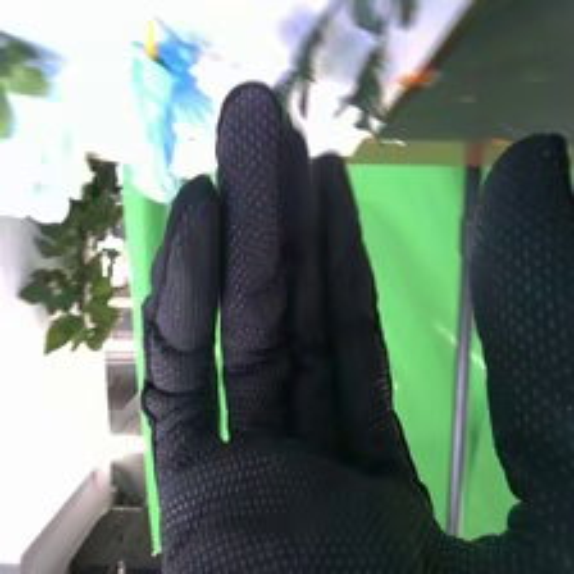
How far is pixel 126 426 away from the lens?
3.440 m

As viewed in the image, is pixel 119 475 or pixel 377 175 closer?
pixel 377 175

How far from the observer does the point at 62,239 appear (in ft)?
7.857

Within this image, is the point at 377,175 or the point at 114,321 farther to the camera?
the point at 114,321

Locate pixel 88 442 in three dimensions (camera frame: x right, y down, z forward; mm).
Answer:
(-2069, 910, 2948)

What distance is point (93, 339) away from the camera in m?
2.522

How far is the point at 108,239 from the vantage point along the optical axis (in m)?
2.611

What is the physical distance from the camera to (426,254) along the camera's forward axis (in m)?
1.154

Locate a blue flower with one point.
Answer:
(172, 96)

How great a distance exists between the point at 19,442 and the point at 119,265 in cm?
106.1

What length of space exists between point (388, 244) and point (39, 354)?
2.803m

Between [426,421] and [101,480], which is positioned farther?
[101,480]

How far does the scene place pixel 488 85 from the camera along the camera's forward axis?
0.479 ft

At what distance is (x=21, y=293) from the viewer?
2.247m

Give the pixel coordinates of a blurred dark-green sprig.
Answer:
[367, 75]

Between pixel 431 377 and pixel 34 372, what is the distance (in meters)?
2.918

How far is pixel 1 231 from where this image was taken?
2.110 metres

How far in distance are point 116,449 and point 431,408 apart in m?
3.339

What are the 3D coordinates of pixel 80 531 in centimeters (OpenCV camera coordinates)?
(-201.3, 133.9, 276.2)
